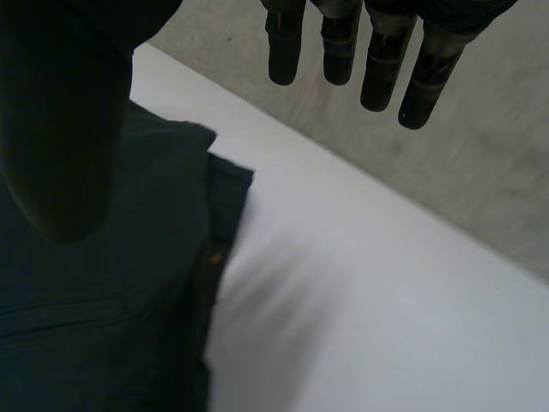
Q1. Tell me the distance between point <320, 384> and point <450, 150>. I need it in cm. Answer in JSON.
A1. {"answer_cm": 48.1}

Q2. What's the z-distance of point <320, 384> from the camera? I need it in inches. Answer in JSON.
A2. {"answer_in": 10.0}

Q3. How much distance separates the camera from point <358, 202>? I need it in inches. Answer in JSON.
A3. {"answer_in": 21.8}

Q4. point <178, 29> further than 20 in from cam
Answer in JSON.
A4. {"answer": true}

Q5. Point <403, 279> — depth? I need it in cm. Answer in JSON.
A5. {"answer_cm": 40.8}

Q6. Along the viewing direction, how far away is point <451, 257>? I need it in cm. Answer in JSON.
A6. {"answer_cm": 51.6}

